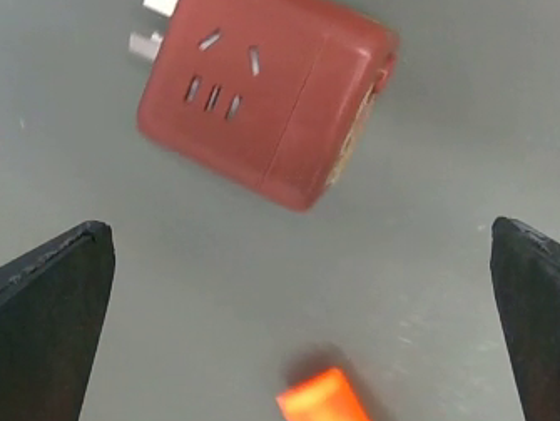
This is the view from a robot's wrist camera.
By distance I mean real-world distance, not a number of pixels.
Euclidean the point at [549, 67]–the point at [32, 177] = 19.7 cm
the point at [54, 228] depth (from camera) = 26.6 cm
measured depth of the point at [32, 177] = 26.2 cm
the point at [76, 132] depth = 25.3 cm
the point at [557, 398] range from camera = 11.2 cm
viewer distance to the point at [549, 67] = 20.4 cm
direct distance the point at [54, 228]–the point at [67, 54] = 7.0 cm
dist the point at [557, 398] to the point at [448, 366] = 12.9 cm
